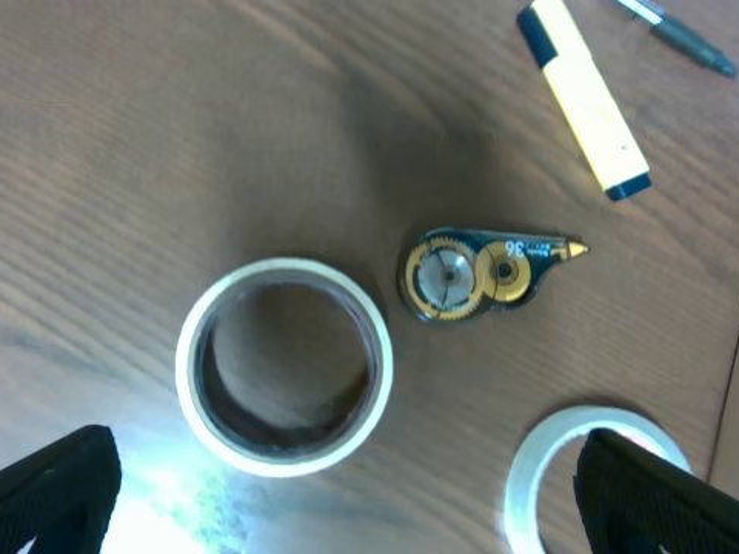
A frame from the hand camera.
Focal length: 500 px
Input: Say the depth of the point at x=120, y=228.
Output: 226 mm.
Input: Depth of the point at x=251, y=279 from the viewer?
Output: 213 mm.
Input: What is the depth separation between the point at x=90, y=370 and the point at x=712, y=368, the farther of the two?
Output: 56 mm.
